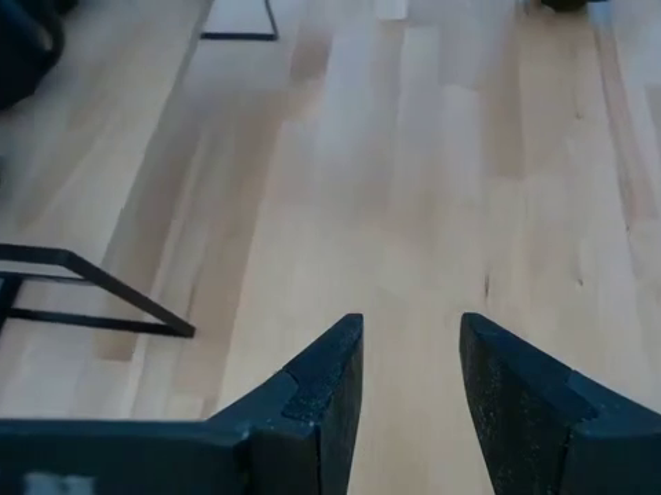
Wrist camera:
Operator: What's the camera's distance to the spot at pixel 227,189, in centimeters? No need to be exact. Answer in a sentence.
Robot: The estimated depth of the spot at pixel 227,189 from the camera is 51 cm.
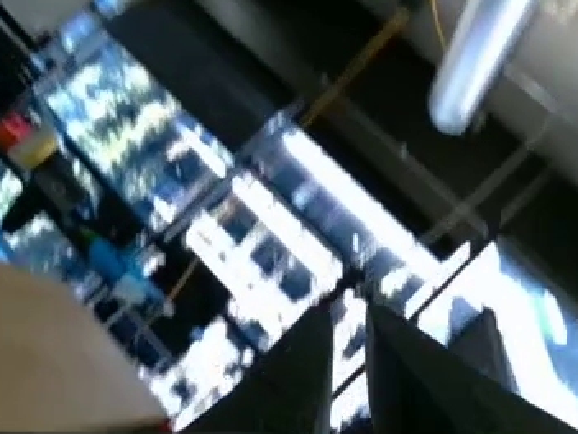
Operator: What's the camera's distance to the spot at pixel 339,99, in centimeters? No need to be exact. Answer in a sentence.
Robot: The estimated depth of the spot at pixel 339,99 from the camera is 305 cm.
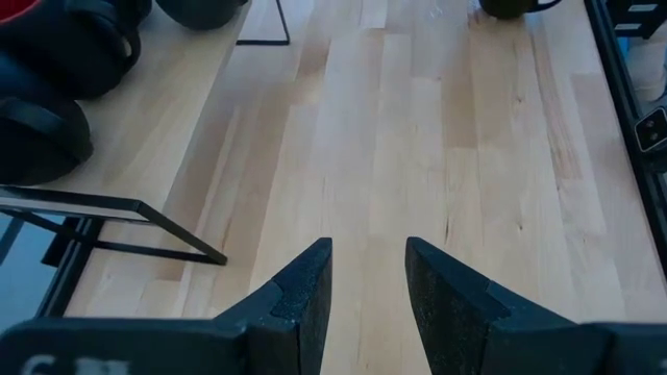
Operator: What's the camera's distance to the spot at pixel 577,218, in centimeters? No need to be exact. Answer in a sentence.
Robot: The estimated depth of the spot at pixel 577,218 from the camera is 41 cm.
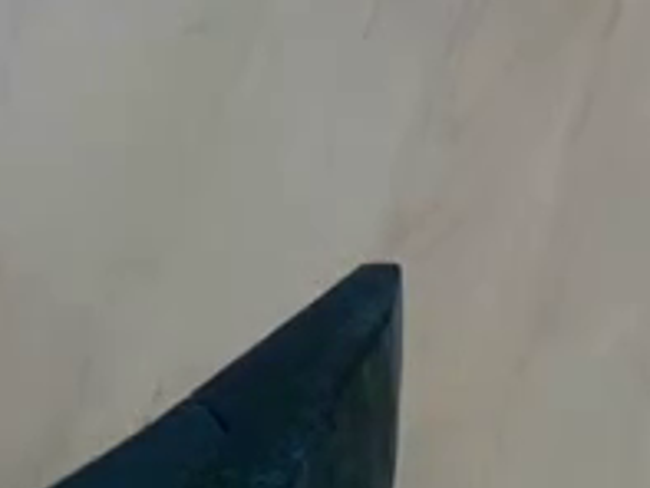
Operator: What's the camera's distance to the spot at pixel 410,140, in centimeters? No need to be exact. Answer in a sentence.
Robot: The estimated depth of the spot at pixel 410,140 from the camera is 28 cm.
